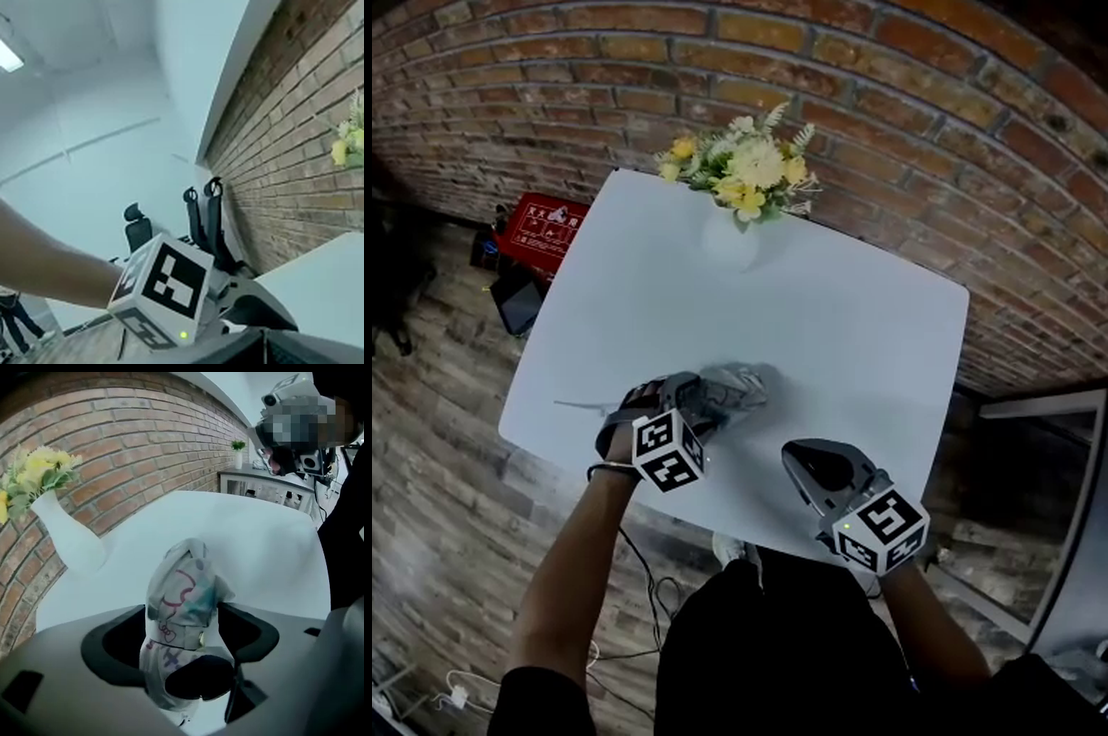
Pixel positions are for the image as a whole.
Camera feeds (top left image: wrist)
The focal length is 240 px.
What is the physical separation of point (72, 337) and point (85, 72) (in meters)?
3.219

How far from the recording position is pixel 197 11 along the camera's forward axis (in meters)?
0.919

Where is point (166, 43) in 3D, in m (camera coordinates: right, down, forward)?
(-0.176, -1.123, 1.897)

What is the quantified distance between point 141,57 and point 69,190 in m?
1.748

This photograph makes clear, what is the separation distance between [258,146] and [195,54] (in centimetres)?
57.0

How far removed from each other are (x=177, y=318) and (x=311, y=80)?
65.1 cm

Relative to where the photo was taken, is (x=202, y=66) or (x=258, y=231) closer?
(x=202, y=66)

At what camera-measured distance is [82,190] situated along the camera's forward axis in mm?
2819

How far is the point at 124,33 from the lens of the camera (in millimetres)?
2605

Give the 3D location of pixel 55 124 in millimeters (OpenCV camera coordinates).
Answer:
(-1525, -679, 2906)

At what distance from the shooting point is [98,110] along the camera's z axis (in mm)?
2877

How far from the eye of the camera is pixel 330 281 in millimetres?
369

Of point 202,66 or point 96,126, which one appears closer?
point 202,66

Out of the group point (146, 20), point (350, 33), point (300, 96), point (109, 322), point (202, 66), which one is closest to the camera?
point (350, 33)

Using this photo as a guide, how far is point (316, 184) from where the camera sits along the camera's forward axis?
2.262ft

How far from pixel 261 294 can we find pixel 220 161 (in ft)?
6.097

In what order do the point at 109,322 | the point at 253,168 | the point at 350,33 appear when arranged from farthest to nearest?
1. the point at 109,322
2. the point at 253,168
3. the point at 350,33

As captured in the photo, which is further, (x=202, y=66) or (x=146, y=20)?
(x=146, y=20)

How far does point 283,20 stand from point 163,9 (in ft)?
4.432

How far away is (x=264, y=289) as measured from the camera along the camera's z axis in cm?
25.5

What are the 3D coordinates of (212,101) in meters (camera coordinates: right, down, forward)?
(0.132, -0.391, 1.139)

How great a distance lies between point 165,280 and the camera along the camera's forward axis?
187mm

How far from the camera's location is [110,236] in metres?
2.751
